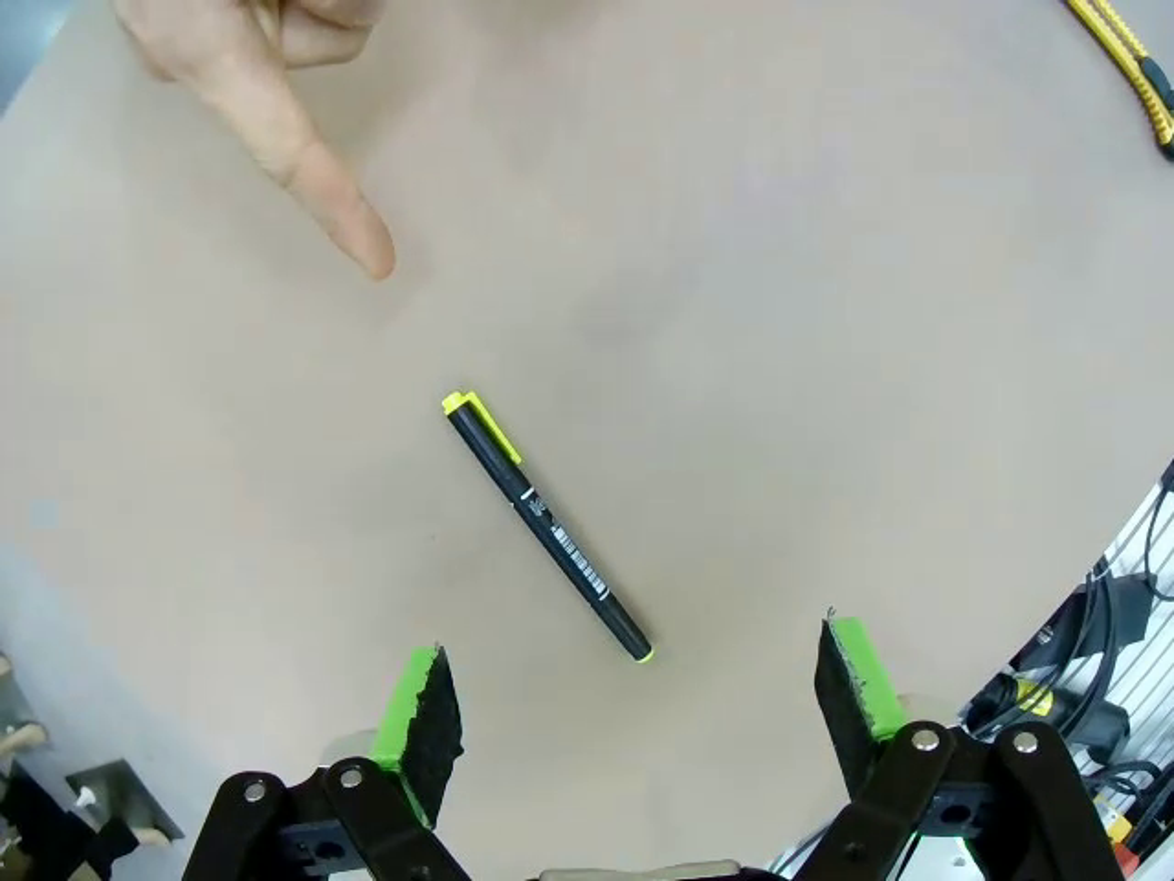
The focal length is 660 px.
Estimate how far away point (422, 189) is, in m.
0.241
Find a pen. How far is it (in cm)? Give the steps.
Location: (466, 412)
Opposite edges: (452, 393), (644, 662)
Size in the image = √((644 − 452)² + (662 − 393)²) = 330 px
True size ≈ 13.4 cm
Depth = focal length × true size ÷ size in the image = 660 × 13.4 ÷ 330 = 26.8 cm
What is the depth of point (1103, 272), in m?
0.235
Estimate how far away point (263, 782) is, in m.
0.091
